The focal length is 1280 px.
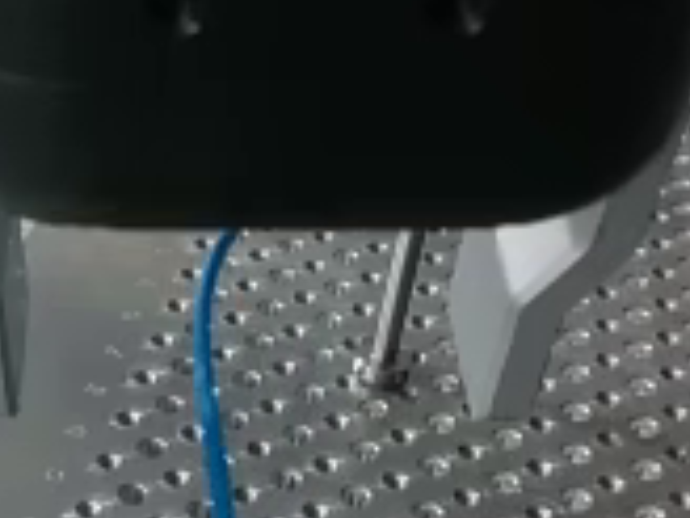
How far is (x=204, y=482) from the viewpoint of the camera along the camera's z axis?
1.181 ft

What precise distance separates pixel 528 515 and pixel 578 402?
0.059 m

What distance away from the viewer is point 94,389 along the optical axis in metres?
0.386

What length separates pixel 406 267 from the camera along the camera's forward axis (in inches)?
15.35

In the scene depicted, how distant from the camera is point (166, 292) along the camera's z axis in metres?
0.432

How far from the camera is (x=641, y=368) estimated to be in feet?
1.435

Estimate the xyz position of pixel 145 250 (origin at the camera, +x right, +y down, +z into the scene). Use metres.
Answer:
(-0.071, -0.003, 0.451)

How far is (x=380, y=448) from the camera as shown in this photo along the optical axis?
384 millimetres

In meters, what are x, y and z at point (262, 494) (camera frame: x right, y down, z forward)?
(-0.023, 0.067, 0.360)

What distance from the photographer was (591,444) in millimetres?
402

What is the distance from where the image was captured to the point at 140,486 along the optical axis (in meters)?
0.355

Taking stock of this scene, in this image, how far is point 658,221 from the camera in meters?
0.521

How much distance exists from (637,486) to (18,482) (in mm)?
180

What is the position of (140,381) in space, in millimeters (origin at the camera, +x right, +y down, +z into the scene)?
(-63, 38, 396)
